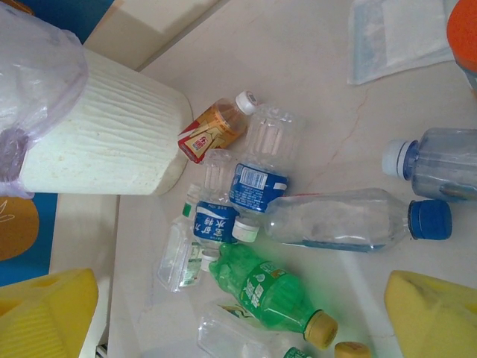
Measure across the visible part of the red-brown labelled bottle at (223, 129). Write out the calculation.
True size ≈ 5.8 cm
Opposite edges: (206, 110), (234, 142)
Size in pixels = √((234 - 206)² + (142 - 110)²) = 43 px
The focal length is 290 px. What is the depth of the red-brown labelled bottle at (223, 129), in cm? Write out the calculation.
Depth = focal length × true size / size in pixels = 290 × 5.8 / 43 = 39.1 cm
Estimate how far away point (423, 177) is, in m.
0.215
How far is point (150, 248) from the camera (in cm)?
59.7
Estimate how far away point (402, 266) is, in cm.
25.9
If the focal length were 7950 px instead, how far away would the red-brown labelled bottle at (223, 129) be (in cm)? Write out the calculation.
Depth = focal length × true size / size in pixels = 7950 × 5.8 / 43 = 1072.3 cm
